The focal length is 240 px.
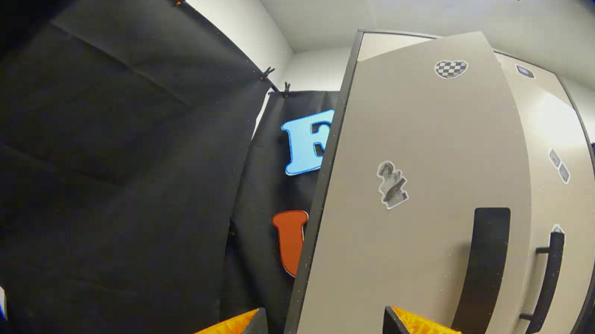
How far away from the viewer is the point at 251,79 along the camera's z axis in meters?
1.003

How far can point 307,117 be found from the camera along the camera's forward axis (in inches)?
40.11

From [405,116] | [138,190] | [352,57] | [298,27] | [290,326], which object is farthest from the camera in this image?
[298,27]

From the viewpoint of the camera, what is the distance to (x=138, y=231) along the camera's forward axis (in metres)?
0.554

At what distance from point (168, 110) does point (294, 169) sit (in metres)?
0.526

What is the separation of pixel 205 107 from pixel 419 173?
771 millimetres

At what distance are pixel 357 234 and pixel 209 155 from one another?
0.689m

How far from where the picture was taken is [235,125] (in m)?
0.928

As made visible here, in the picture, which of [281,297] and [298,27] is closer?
[281,297]

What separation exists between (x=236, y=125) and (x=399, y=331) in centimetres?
94.3

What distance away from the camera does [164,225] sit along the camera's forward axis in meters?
0.626

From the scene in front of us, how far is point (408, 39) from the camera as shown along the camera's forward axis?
41.5 cm

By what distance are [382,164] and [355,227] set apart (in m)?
0.090

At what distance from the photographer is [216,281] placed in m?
0.740

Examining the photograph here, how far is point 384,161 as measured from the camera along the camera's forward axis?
267 mm

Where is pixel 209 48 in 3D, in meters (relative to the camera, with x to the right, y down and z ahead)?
(-0.339, -0.513, 0.754)

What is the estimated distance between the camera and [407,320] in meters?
0.099

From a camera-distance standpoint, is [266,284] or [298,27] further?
[298,27]

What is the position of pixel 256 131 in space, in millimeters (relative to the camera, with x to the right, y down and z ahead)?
(-186, -182, 1058)

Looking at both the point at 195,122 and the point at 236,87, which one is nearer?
the point at 195,122

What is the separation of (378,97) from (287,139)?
73.6 centimetres

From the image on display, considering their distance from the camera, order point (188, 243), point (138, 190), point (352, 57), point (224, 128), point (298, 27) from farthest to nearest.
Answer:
point (298, 27) → point (224, 128) → point (188, 243) → point (138, 190) → point (352, 57)

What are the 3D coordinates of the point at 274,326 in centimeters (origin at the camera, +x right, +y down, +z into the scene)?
(-10.8, 65.0, 69.1)
